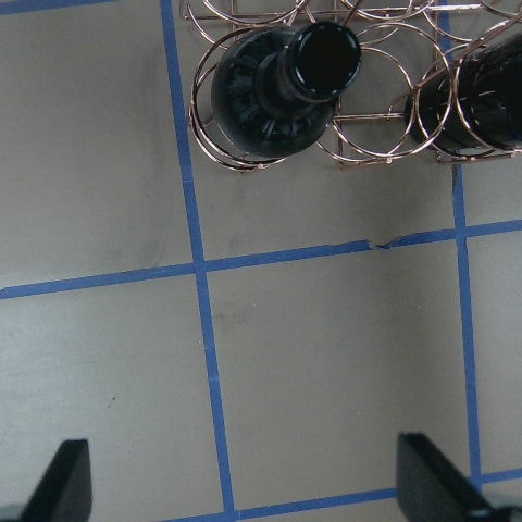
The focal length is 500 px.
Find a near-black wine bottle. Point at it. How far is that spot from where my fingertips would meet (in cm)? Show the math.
Where the fingertips would meet: pixel (240, 446), depth: about 16.0 cm
Near-black wine bottle: pixel (281, 78), depth: about 20.9 cm
Forward = object depth - fingertip depth = 20.9 - 16.0 = 4.9 cm
Right of the fingertips: about 2.0 cm
Down from the fingertips: about -13.5 cm
Distance = sqrt(forward^2 + right^2 + down^2) = sqrt(4.9^2 + 2.0^2 + (-13.5)^2) = 14.5 cm
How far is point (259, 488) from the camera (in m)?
0.473
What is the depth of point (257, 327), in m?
0.456
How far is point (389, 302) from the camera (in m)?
0.458
